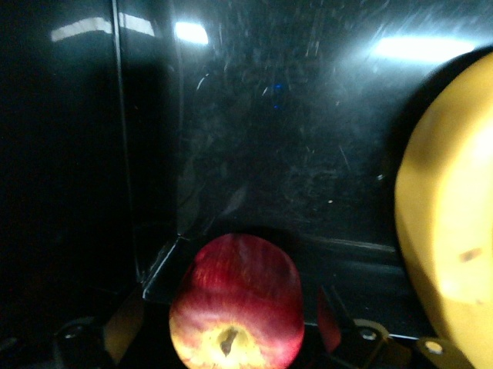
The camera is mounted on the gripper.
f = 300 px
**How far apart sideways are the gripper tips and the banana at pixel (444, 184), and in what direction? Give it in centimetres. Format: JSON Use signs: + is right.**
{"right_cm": 9.2}

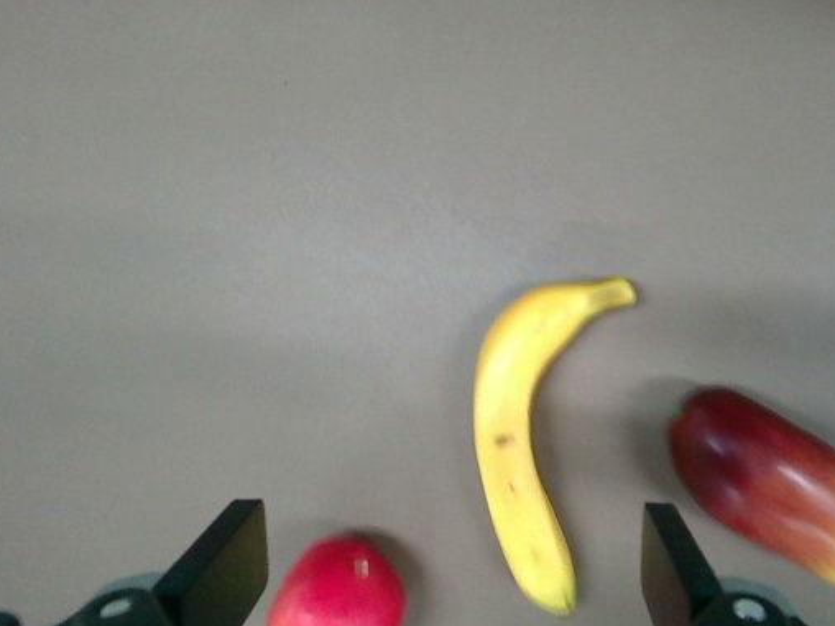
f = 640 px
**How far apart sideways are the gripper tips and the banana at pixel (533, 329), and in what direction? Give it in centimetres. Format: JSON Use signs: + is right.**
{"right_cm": 3.2}

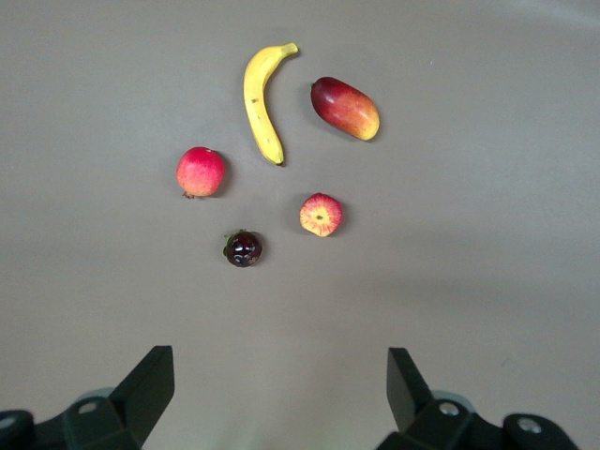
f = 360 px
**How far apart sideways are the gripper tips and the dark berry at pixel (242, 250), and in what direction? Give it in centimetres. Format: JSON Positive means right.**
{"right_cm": -8.9}

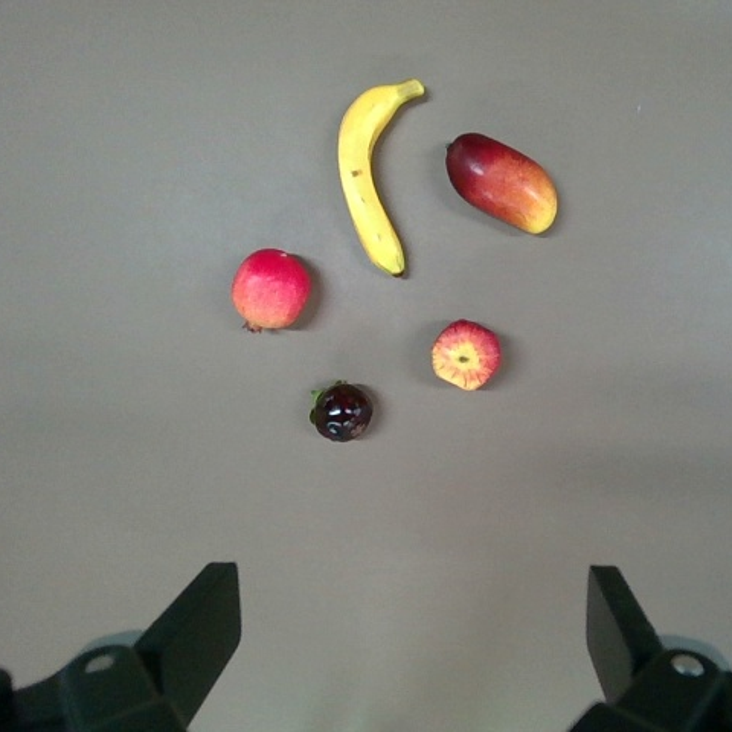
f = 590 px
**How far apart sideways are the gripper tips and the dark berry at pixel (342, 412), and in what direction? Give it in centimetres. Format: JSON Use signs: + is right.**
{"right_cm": -9.9}

